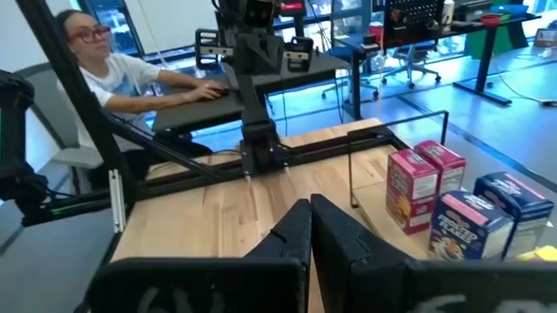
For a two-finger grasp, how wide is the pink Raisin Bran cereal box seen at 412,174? Measured across, the pink Raisin Bran cereal box seen at 412,174 comes to 8.0 centimetres.
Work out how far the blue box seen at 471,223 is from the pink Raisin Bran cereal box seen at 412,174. From the blue box seen at 471,223 to the pink Raisin Bran cereal box seen at 412,174 it is 10.6 centimetres.
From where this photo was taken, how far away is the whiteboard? The camera is separated from the whiteboard by 271.4 centimetres.
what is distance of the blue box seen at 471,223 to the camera The blue box seen at 471,223 lies at roughly 32.9 centimetres from the camera.
